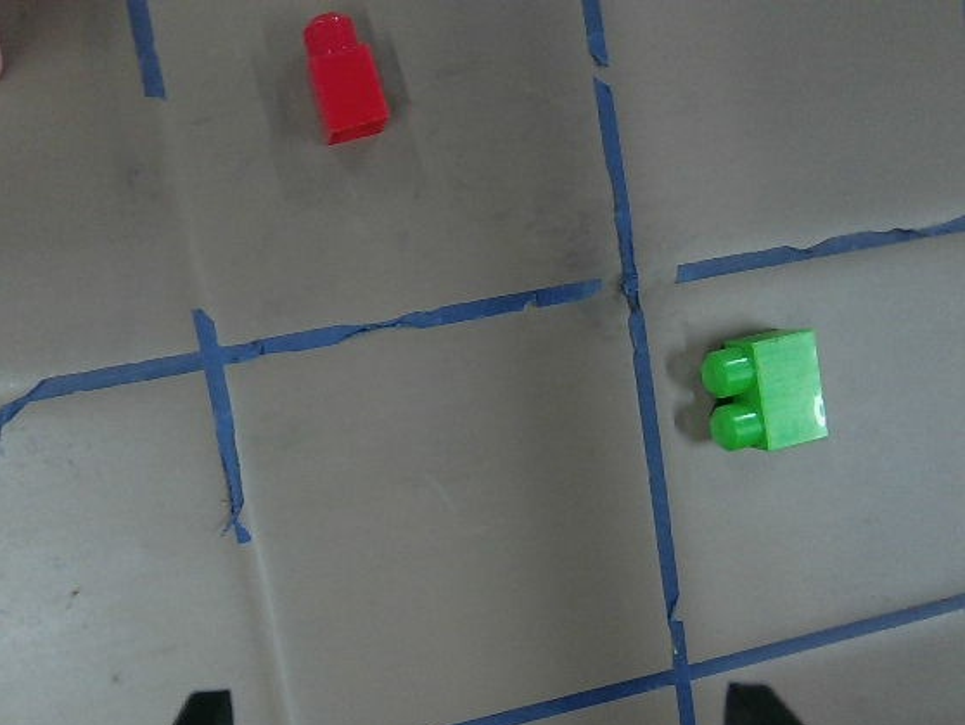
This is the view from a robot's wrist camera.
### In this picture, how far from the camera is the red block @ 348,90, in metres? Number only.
0.395

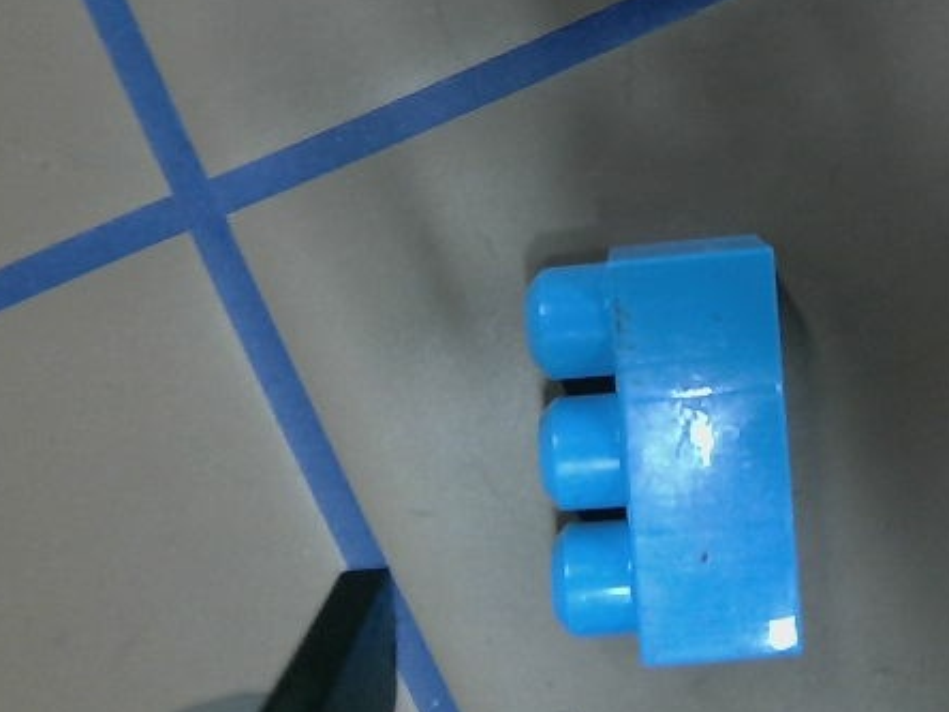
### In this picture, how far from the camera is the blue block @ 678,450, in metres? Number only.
0.221

